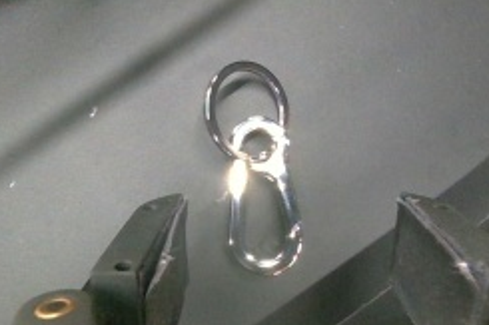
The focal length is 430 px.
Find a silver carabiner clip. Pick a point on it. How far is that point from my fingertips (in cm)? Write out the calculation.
Where the fingertips would meet: pixel (286, 228), depth ≈ 11.4 cm
Silver carabiner clip: pixel (268, 164), depth ≈ 13.9 cm
Forward = object depth − fingertip depth = 13.9 − 11.4 = 2.5 cm
Right of the fingertips ≈ -0.4 cm
Down from the fingertips ≈ -1.9 cm
Distance = √(forward² + right² + down²) = √(2.5² + (-0.4)² + (-1.9)²) = 3.2 cm
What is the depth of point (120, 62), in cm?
13.5
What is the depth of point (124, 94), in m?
0.136
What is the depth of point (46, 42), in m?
0.133
